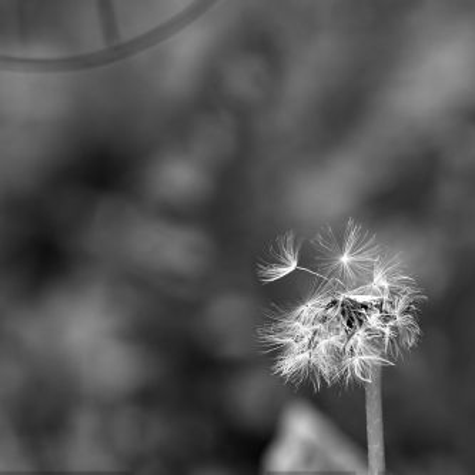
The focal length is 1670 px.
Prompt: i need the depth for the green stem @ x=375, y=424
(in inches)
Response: Approximately 14.0 inches

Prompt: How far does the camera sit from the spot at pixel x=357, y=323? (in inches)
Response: Approximately 14.6 inches

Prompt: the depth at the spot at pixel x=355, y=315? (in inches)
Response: Approximately 14.7 inches

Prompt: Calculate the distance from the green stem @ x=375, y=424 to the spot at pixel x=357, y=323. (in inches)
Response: Approximately 1.0 inches

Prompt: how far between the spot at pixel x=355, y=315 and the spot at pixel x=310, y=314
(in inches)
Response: Approximately 0.6 inches

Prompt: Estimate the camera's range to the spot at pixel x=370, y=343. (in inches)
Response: Approximately 14.8 inches

